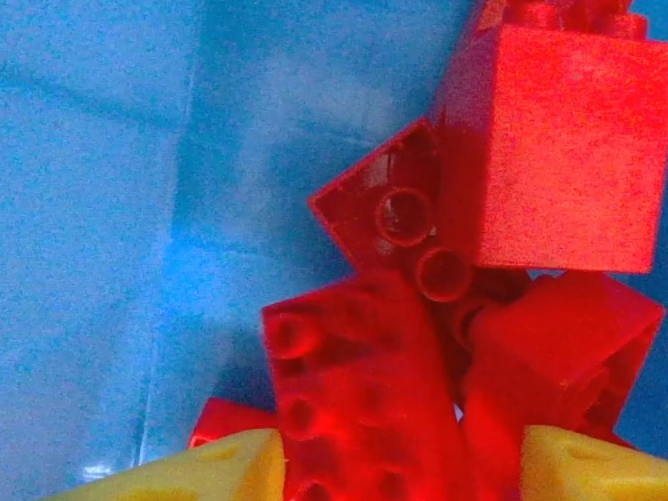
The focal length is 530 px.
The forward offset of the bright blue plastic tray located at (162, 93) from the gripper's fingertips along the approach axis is 0.057 meters.
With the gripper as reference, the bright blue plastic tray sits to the left.
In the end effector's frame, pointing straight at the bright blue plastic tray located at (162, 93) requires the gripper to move up.
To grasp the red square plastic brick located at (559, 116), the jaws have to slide right.
